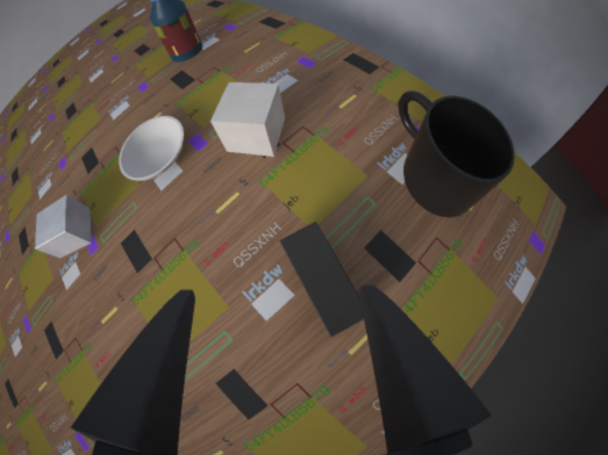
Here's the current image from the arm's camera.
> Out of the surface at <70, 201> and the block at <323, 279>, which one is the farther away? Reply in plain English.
Farther: the surface at <70, 201>
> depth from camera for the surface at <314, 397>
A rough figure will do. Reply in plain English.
Approximately 8 inches.
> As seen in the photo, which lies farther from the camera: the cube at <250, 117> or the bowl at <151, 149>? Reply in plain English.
The bowl is further away.
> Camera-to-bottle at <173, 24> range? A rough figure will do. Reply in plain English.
Roughly 11 inches from the viewpoint.
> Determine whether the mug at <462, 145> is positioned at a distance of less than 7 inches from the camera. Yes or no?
no
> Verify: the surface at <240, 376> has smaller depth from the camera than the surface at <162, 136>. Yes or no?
yes
